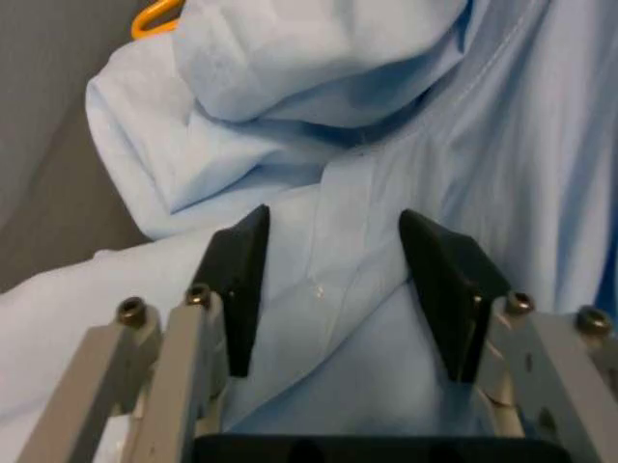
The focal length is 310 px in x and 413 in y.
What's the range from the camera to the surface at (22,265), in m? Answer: Around 0.260 m
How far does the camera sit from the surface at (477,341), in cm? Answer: Around 9.7 cm
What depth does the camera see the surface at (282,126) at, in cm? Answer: Around 17.0 cm
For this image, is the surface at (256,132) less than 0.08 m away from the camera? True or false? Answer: False
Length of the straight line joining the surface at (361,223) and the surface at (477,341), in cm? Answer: Around 6.6 cm
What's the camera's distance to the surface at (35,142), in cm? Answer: Around 31.6 cm
